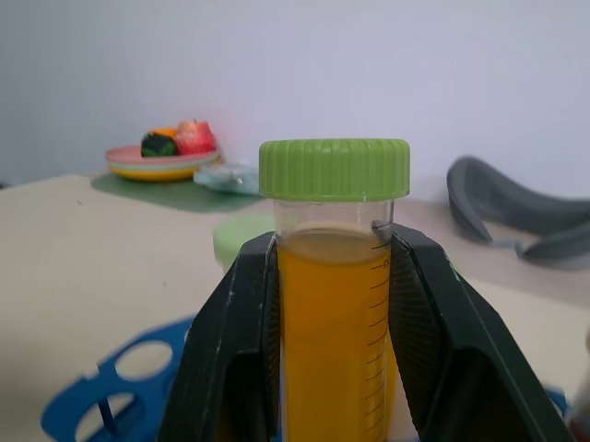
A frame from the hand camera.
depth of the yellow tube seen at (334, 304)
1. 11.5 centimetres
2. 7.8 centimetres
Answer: 2. 7.8 centimetres
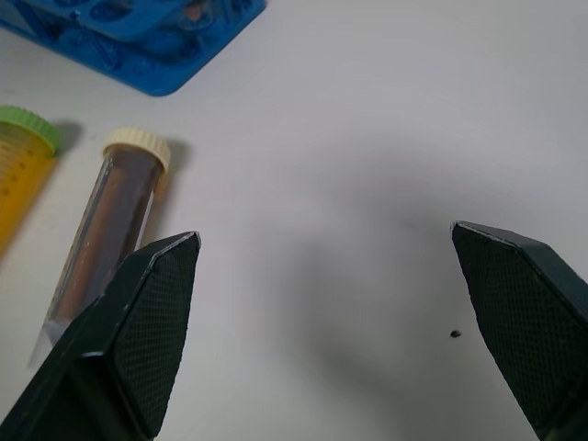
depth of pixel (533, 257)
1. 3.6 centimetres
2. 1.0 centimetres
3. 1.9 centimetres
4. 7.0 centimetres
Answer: 4. 7.0 centimetres
